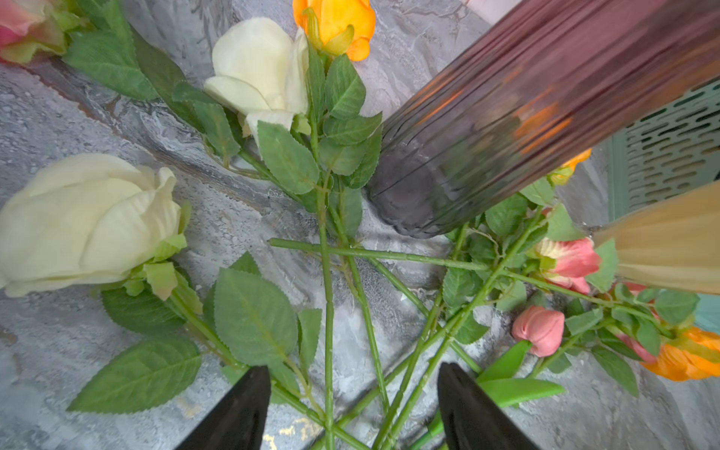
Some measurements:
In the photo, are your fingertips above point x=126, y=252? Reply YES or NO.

NO

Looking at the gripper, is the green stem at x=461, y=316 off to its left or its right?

right

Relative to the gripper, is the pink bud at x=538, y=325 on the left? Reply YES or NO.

NO

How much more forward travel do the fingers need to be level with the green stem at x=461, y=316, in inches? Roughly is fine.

3

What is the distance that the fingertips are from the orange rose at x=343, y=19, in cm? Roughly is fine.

21

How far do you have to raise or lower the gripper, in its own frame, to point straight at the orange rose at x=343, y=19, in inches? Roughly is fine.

up by 5

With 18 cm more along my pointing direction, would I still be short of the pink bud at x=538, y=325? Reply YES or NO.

NO

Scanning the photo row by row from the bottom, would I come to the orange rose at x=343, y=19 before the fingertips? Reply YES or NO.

NO

